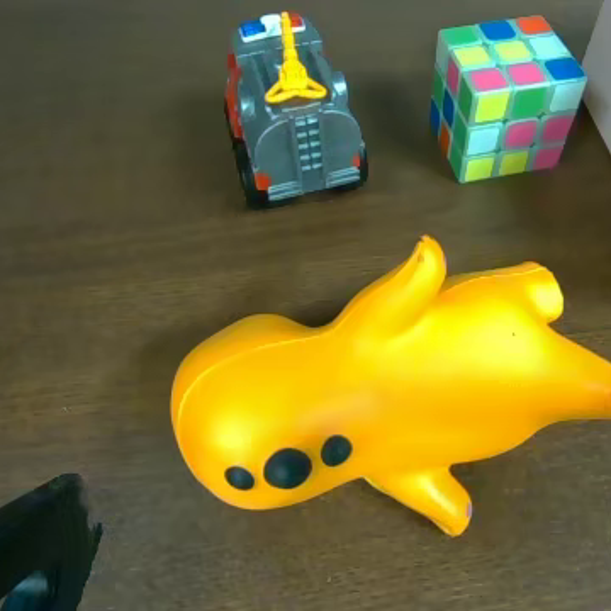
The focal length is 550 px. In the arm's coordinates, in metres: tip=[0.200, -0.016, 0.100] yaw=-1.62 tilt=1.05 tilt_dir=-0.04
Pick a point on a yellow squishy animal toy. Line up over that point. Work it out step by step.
Yellow squishy animal toy: at (387, 396)
Spot straight below the gripper: (366, 590)
Gap right in the image ≈ 0.007 m
Gap up in the image ≈ 0.045 m
Image right, in the arm's axes = (cos(yaw), sin(yaw)) = (cos(-1.62), sin(-1.62)) = (-0.049, -0.999)
Image up, in the arm's axes = (-sin(yaw), cos(yaw)) = (0.999, -0.049)
Move = gap right × image right + gap up × image up = 0.007 × (-0.049, -0.999) + 0.045 × (0.999, -0.049) = (0.045, -0.009) m
Target = tip + move = (0.200, -0.016) + (0.045, -0.009) = (0.245, -0.025) m
Length of the move = √(0.045² + (-0.009)²) = 0.046 m
Lined up before moving (within 0.02 m)? 0.046 ≥ 0.02, so no
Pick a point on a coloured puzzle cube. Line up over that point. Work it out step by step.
Coloured puzzle cube: at (508, 85)
Spot straight below the gripper: (366, 590)
Gap right in the image ≈ 0.064 m
Gap up in the image ≈ 0.198 m
Image right, in the arm's axes = (cos(yaw), sin(yaw)) = (cos(-1.62), sin(-1.62)) = (-0.049, -0.999)
Image up, in the arm's axes = (-sin(yaw), cos(yaw)) = (0.999, -0.049)
Move = gap right × image right + gap up × image up = 0.064 × (-0.049, -0.999) + 0.198 × (0.999, -0.049) = (0.195, -0.074) m
Target = tip + move = (0.200, -0.016) + (0.195, -0.074) = (0.395, -0.090) m
Length of the move = √(0.195² + (-0.074)²) = 0.209 m
Lined up before moving (within 0.02 m)? 0.209 ≥ 0.02, so no
